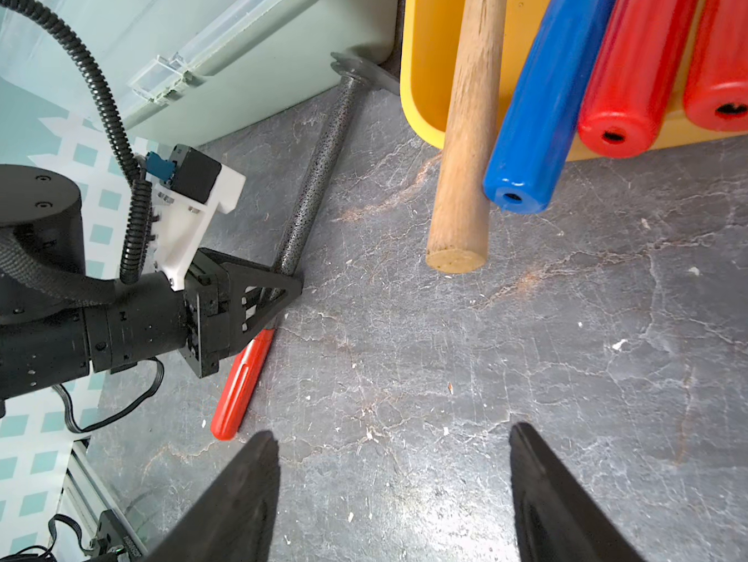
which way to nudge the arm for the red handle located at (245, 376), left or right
Left for the red handle located at (245, 376).
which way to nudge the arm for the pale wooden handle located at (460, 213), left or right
Right for the pale wooden handle located at (460, 213).
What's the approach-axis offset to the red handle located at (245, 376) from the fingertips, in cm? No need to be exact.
20 centimeters in the pointing direction.
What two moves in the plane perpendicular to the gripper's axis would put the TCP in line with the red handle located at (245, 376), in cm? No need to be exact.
The gripper should go 14 centimeters to the left and 17 centimeters down.
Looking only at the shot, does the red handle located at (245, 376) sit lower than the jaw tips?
No.
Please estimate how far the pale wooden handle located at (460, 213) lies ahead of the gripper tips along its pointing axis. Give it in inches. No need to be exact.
About 3 inches.
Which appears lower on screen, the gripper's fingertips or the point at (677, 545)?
In the photo, the point at (677, 545) appears lower than the gripper's fingertips.
